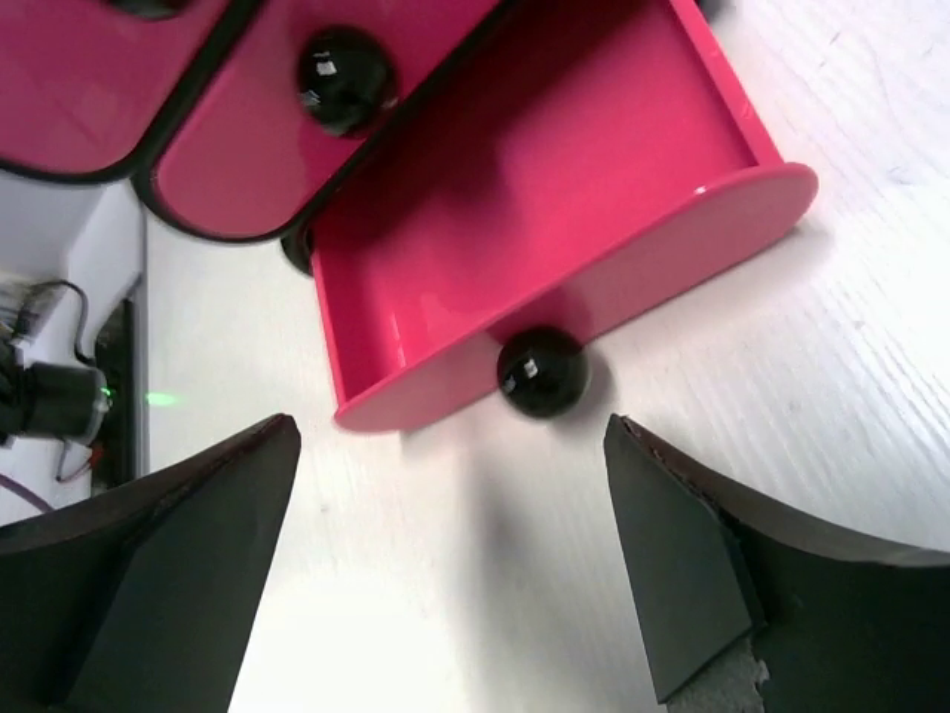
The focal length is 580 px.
<question>The round black knob at (345, 70): how wide in cm? Reply in plain English.</question>
<answer>From the image, the width of the round black knob at (345, 70) is estimated at 2.8 centimeters.</answer>
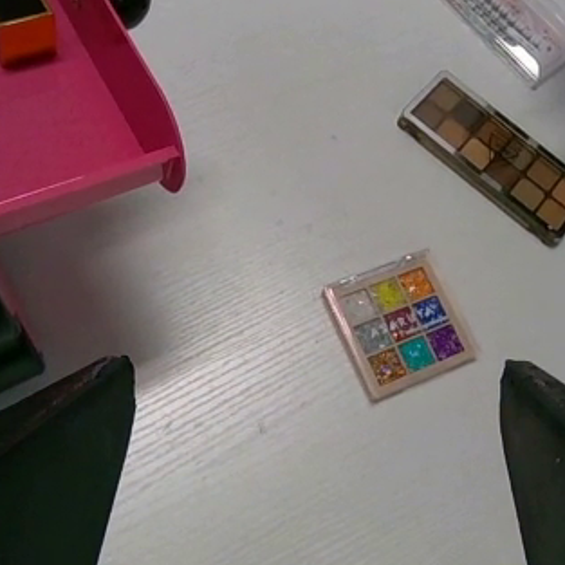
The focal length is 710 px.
<question>The square palette at (401, 329): how wide in cm? Reply in plain English.</question>
<answer>From the image, the width of the square palette at (401, 329) is estimated at 7.0 centimeters.</answer>
